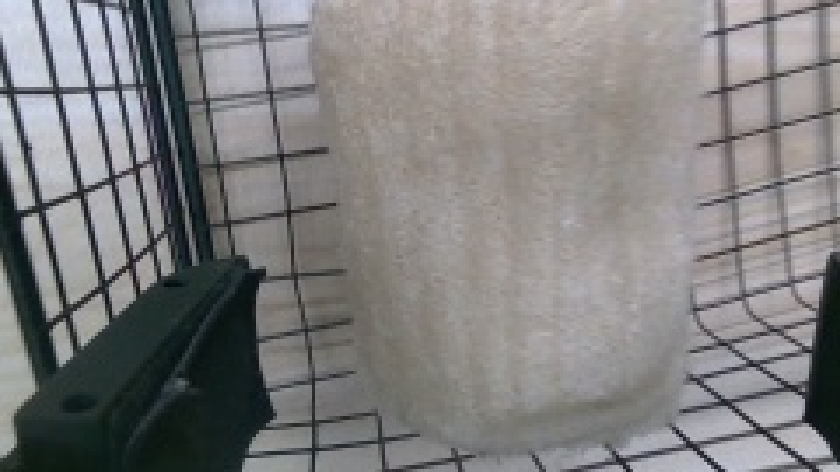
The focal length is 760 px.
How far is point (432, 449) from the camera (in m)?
0.184
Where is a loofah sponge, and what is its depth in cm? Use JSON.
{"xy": [509, 71], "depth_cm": 10.4}
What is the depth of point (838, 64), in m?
0.183
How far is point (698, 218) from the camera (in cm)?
18.3
